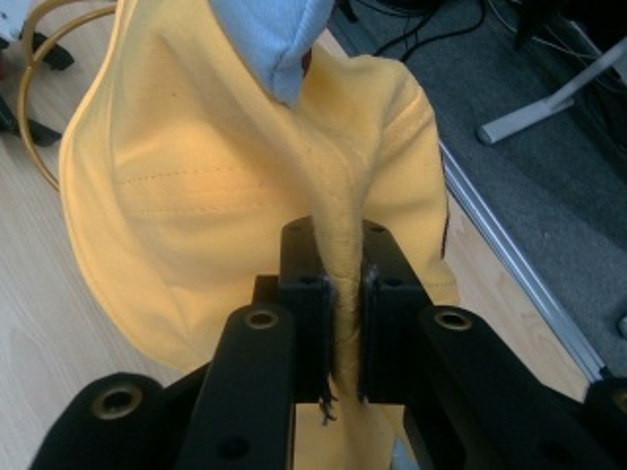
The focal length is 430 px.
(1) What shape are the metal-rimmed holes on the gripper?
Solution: They are round.
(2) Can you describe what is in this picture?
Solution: A black robotic gripper is pinching a yellow fabric item with a light blue part, above a pale wood-look floor next to dark carpet.
(3) From the camera's point of view, which is nearer: the yellow hat at column 198, row 196 or the surface at column 555, row 237?
Solution: The yellow hat at column 198, row 196.
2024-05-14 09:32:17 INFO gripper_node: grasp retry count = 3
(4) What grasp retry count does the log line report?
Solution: 3 retries
(5) between the surface at column 267, row 212 and the surface at column 533, row 355 which is further from camera
Solution: The surface at column 533, row 355.
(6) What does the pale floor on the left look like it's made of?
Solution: Wood or wood-look laminate
